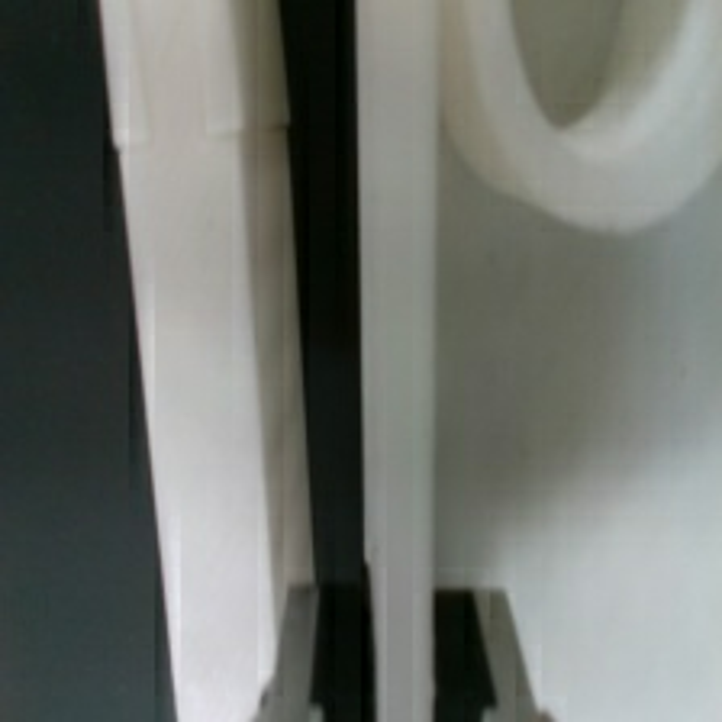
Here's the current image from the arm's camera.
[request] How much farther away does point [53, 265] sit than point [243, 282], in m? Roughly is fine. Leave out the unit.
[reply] 0.03
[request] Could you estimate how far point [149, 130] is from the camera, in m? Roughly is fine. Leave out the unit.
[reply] 0.09
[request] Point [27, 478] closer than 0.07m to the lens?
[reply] No
